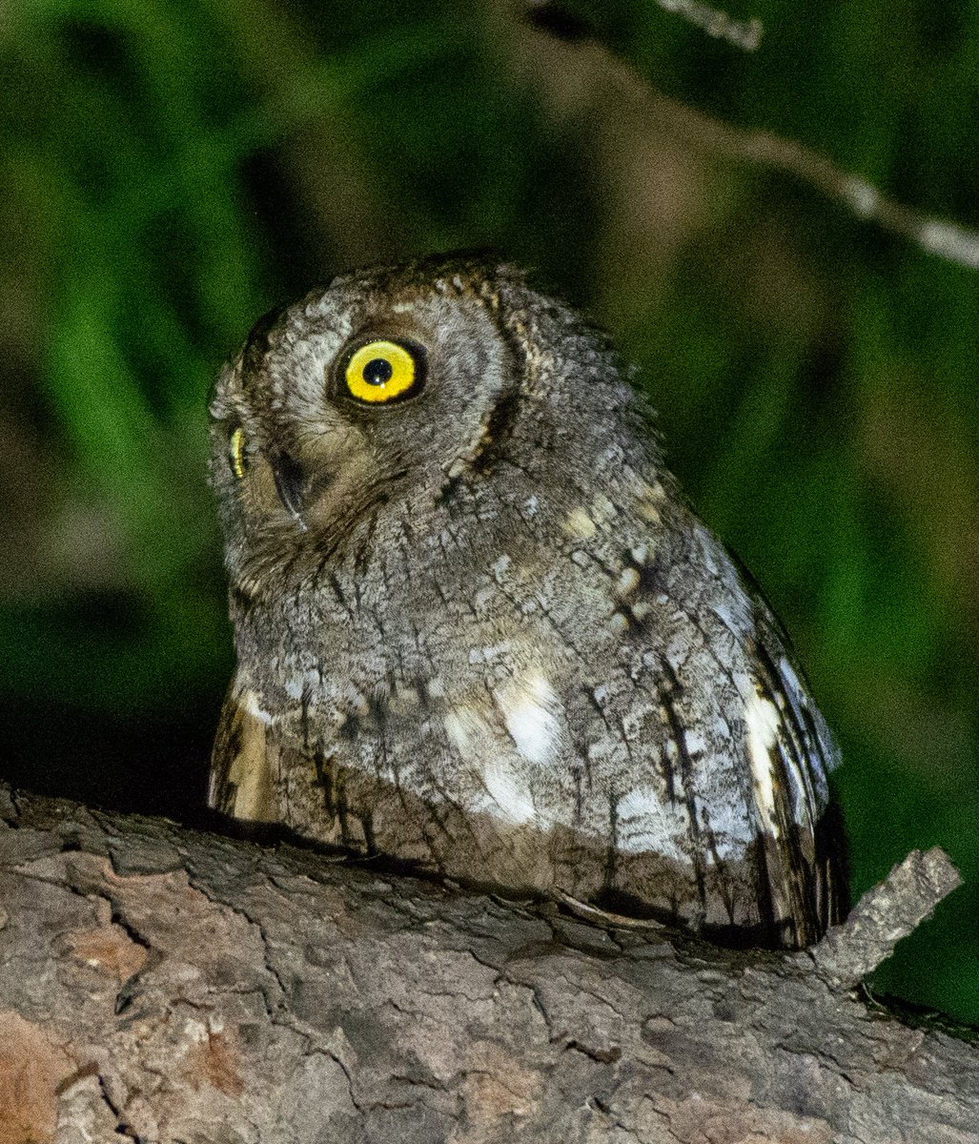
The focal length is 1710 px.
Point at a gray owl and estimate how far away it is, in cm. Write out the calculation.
Position in the image: (501, 618)
Endpoints: (261, 320), (776, 944)
Size in pixels = sqrt((776 - 261)**2 + (944 - 320)**2) = 809 px
Actual size ~ 13.2 cm
Depth = focal length * actual size / size in pixels = 1710 * 13.2 / 809 = 27.9 cm
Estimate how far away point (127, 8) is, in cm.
38.1
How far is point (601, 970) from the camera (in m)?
0.224
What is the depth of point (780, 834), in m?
0.288
